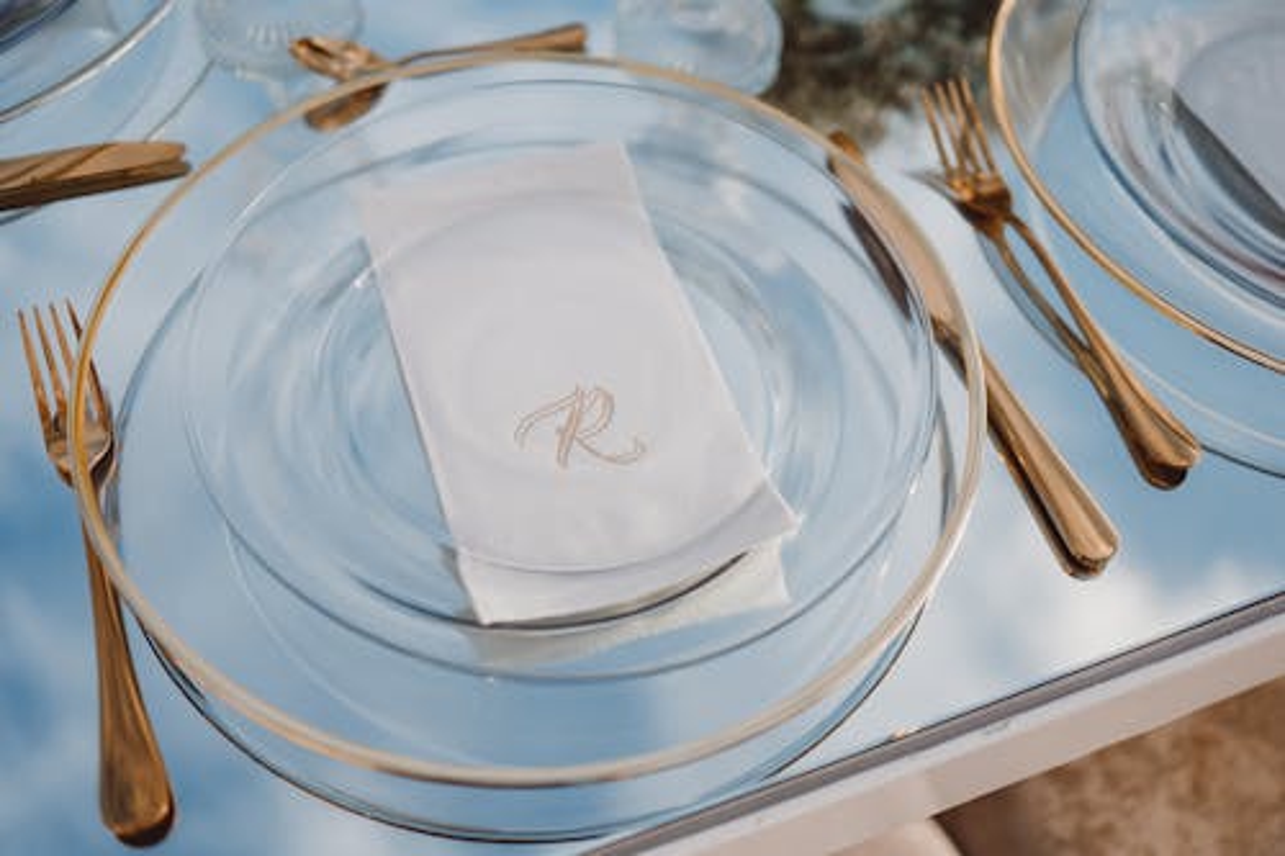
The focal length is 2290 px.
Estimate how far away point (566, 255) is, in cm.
91.2
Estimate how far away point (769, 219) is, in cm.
91.9
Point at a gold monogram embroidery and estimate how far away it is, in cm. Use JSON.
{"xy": [582, 425], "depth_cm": 86.1}
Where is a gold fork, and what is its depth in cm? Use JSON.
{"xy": [116, 682], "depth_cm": 81.7}
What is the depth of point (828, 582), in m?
0.804
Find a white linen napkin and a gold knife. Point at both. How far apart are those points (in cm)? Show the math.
White linen napkin: pixel (561, 386), depth ≈ 87.0 cm
Gold knife: pixel (1011, 425), depth ≈ 89.5 cm
Offset in the image plane ≈ 17.6 cm
Depth offset = 89.5 − 87.0 = 2.5 cm
Total distance = √(offset in the image plane² + depth offset²) = √(17.6² + 2.5²) = 17.8 cm
